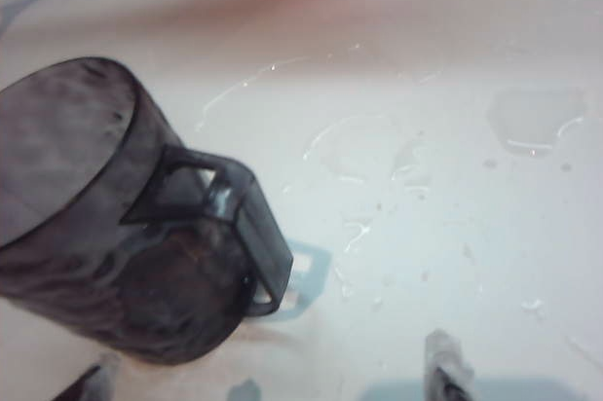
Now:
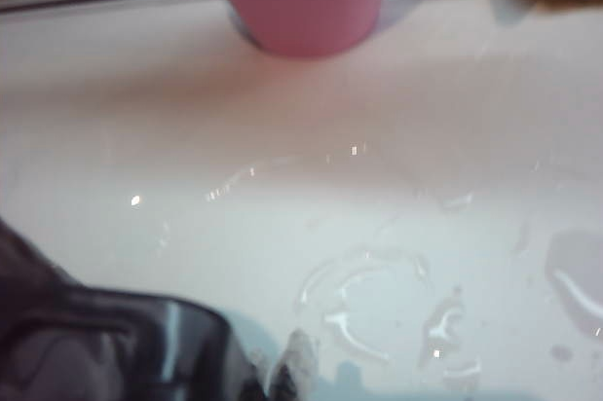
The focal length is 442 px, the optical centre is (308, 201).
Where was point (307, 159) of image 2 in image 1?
[313, 57]
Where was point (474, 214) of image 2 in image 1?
[439, 84]
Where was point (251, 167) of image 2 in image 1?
[272, 65]
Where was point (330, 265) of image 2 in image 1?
[329, 126]
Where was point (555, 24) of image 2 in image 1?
out of view
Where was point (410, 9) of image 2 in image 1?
out of view
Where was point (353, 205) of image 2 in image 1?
[348, 86]
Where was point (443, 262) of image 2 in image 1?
[412, 117]
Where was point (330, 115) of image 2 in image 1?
[333, 24]
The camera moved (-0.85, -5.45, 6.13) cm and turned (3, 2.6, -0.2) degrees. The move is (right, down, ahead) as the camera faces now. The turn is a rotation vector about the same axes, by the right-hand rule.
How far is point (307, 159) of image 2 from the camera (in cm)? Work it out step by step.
Same point in image 1: (313, 57)
Lens distortion: small
Corrected for the turn = (313, 57) rotated by (-3, -2.6, 0.2) degrees = (293, 82)
Parallax in y = 82 − 159 = -77 px
Pixels from centre = 82 − 201 = -119 px
Depth = (focal length × move down − pixels from centre × move ahead) ÷ parallax = (442 × (-5.45) − (-119) × 6.13) ÷ (-77) = (-2408.9 − (-729.47)) ÷ (-77) = -1679.43 ÷ (-77) = 21.8 cm
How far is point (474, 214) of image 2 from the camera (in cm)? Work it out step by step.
Same point in image 1: (439, 84)
Lens distortion: small
Corrected for the turn = (439, 84) rotated by (-3, -2.6, 0.2) degrees = (416, 110)
Parallax in y = 110 − 214 = -104 px
Pixels from centre = 110 − 201 = -91 px
Depth = (focal length × move down − pixels from centre × move ahead) ÷ parallax = (442 × (-5.45) − (-91) × 6.13) ÷ (-104) = (-2408.9 − (-557.83)) ÷ (-104) = -1851.07 ÷ (-104) = 17.8 cm
